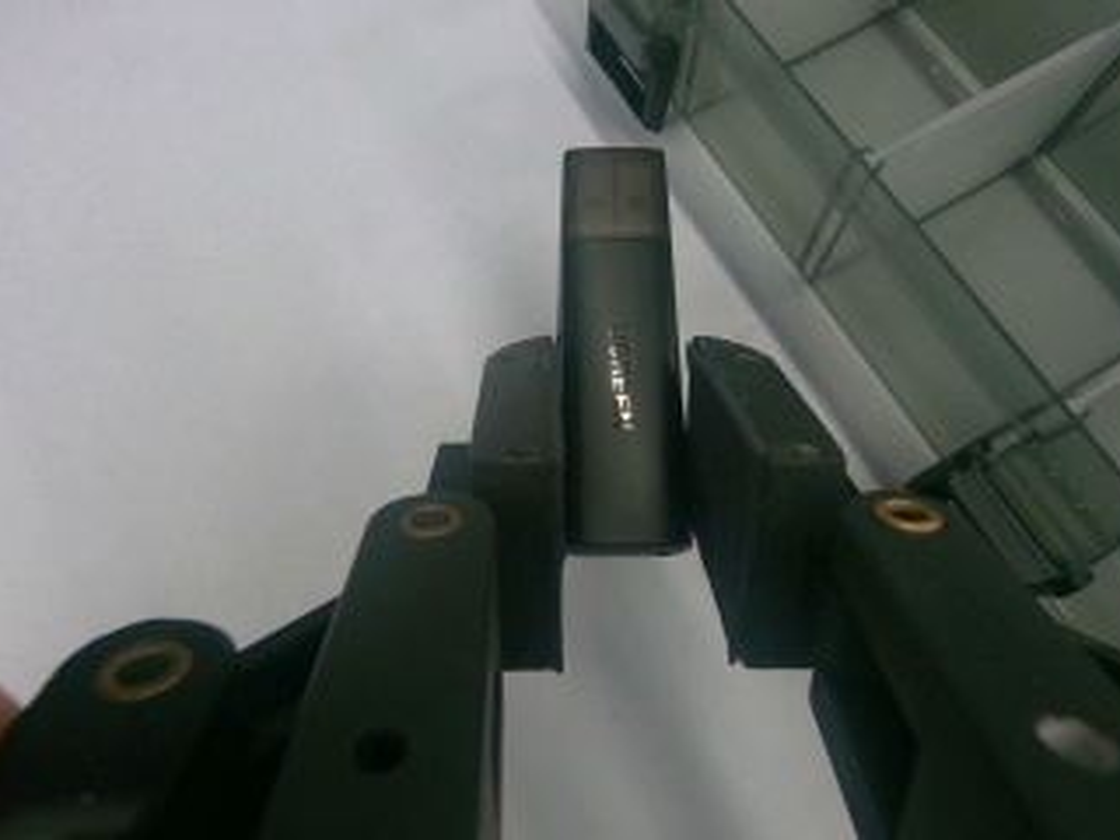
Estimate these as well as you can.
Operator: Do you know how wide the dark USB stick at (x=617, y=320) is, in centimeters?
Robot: 1.5
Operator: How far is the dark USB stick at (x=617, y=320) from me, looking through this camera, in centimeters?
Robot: 10.1
